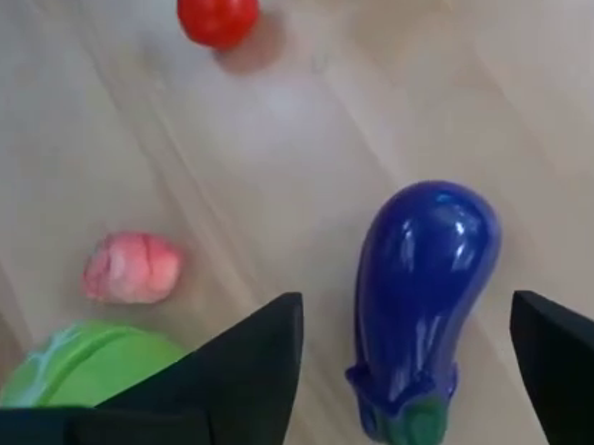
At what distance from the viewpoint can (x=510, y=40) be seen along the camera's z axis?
0.451ft

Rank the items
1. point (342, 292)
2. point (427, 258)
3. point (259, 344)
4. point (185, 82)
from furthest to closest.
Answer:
point (185, 82) > point (342, 292) > point (427, 258) > point (259, 344)

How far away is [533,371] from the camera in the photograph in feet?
0.284

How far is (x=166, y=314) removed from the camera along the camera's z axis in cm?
16.2

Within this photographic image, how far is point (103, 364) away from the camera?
125 millimetres

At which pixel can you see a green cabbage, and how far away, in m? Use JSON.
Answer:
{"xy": [76, 367], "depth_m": 0.125}

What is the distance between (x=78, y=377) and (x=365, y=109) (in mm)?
110

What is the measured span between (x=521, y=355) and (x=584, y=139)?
0.075m

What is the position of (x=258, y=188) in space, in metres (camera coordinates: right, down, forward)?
(-0.012, -0.011, 0.157)

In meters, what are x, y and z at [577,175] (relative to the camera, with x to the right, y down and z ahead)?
(0.083, -0.014, 0.127)

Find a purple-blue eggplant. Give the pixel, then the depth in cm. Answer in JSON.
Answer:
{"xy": [418, 309], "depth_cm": 11.0}

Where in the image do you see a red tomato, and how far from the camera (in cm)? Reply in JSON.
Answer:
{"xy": [219, 9], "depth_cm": 15.1}

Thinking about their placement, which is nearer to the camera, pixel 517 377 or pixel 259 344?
pixel 259 344

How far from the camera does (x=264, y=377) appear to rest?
7.8cm

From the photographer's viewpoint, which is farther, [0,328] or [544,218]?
[0,328]

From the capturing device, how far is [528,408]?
12.5 cm

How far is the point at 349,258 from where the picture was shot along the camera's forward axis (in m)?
0.145

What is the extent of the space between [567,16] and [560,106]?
0.029m

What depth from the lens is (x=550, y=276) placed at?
127 millimetres

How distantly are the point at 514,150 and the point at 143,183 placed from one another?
124 mm
